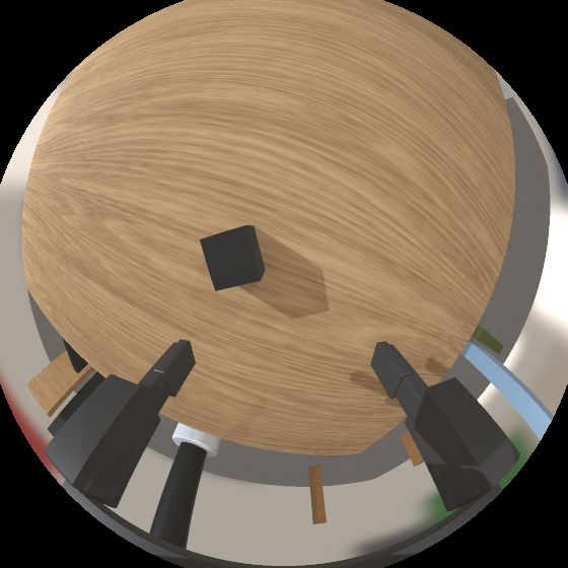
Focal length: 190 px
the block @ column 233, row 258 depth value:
4.5 inches
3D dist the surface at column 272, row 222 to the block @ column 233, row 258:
1.7 inches
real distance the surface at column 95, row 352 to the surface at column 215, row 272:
12.1 inches
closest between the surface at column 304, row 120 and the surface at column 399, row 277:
the surface at column 304, row 120
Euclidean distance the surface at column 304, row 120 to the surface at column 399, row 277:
6.2 inches
